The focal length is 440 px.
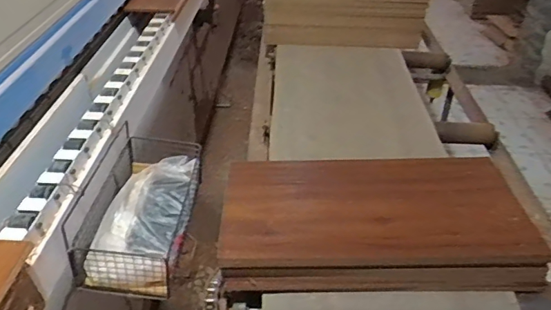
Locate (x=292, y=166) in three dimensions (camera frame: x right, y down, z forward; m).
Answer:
(0.033, 0.021, 0.861)

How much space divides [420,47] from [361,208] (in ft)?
3.47

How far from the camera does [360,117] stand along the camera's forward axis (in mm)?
1218

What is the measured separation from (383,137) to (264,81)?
0.50 metres

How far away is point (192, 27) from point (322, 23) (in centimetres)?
60.4

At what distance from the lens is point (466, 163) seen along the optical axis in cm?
83.5

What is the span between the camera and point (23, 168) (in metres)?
0.77

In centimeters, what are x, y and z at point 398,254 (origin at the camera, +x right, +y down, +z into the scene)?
(18.9, 15.3, 69.0)

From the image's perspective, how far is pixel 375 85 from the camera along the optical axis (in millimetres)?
1266

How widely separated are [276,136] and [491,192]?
1.640 feet

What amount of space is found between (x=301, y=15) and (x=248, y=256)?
1090 mm

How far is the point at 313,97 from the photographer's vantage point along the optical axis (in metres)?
1.26

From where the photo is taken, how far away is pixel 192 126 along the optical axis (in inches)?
73.91

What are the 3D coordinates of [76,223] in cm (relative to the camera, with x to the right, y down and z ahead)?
(-27.5, 9.5, 61.4)

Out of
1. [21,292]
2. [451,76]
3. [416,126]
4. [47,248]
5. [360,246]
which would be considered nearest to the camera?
[21,292]

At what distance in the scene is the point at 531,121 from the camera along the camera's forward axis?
258.8cm

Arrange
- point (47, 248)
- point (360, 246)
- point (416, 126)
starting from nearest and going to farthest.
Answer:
point (47, 248), point (360, 246), point (416, 126)

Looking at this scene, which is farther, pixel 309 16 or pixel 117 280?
pixel 309 16

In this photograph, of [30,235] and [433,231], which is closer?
[30,235]

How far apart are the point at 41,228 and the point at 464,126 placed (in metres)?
0.98

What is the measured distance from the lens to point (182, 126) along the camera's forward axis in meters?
1.75

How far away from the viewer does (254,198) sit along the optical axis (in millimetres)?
787

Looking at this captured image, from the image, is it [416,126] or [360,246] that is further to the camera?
[416,126]
